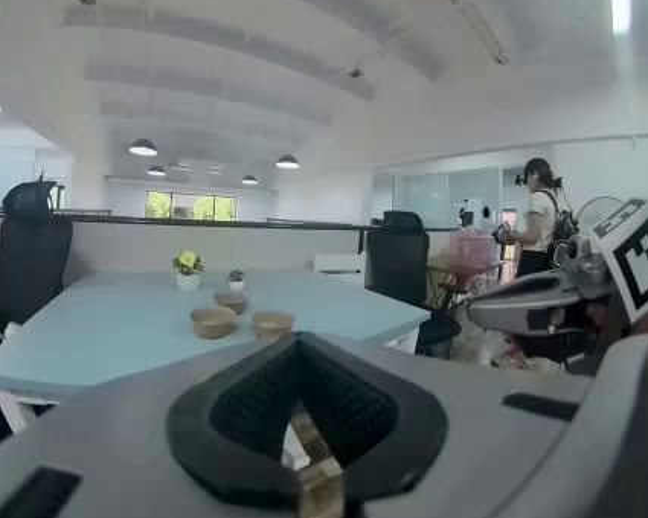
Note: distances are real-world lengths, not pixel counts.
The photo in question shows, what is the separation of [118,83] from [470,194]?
24.190ft

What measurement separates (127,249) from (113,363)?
0.741m

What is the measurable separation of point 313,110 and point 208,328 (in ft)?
16.828

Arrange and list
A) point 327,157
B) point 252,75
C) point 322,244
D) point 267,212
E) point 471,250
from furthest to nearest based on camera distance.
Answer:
point 267,212 > point 327,157 > point 252,75 > point 471,250 > point 322,244

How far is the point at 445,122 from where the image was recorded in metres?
3.070

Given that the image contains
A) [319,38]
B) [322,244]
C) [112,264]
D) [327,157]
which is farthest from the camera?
[327,157]

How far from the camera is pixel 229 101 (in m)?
3.608

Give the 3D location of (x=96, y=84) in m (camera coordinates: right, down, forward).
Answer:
(-4.172, -3.051, 2.213)

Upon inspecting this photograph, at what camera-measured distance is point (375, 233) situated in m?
1.674

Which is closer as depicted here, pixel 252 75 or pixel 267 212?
pixel 252 75

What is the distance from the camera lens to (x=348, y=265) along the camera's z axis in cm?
149.6

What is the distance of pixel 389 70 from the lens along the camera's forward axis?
3.055m

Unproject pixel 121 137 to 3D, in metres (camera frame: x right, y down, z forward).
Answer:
(-4.795, -2.703, 3.684)

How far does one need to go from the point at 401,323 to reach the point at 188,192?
220.94 inches

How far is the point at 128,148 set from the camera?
3913 mm

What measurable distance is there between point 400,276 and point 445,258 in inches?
29.84

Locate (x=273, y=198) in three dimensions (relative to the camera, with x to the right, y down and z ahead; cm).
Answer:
(-126.3, -150.7, 554.1)

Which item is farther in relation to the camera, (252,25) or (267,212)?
(267,212)

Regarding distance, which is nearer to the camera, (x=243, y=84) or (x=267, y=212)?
(x=243, y=84)

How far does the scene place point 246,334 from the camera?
0.562m

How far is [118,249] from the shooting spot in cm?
80.6

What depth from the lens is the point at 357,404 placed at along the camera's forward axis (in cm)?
7.4

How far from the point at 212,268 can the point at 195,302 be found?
1.412 ft
